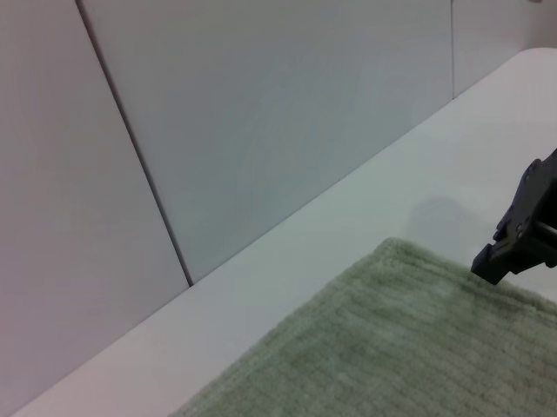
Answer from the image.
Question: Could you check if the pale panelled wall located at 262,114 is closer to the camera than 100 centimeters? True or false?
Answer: true

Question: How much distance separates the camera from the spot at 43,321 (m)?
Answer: 0.384 meters

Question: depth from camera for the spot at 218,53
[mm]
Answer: 401 millimeters

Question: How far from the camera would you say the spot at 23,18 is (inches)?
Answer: 12.3 inches

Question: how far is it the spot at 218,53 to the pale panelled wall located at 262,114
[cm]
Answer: 6.8 centimeters

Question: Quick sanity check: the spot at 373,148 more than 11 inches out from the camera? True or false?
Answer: true

